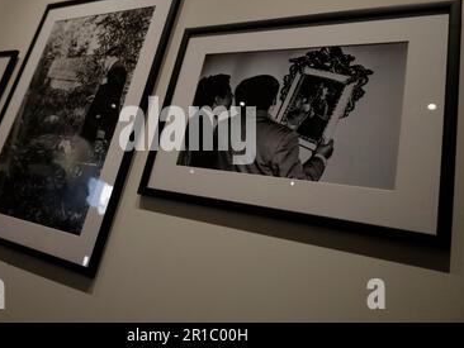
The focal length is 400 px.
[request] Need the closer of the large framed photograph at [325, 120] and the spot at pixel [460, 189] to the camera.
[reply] spot at pixel [460, 189]
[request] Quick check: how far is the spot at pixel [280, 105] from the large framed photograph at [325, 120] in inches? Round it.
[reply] 5
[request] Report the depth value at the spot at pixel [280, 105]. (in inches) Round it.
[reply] 43
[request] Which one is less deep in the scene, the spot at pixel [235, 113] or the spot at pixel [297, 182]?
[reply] spot at pixel [297, 182]
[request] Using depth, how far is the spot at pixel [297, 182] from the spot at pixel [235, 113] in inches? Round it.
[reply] 11
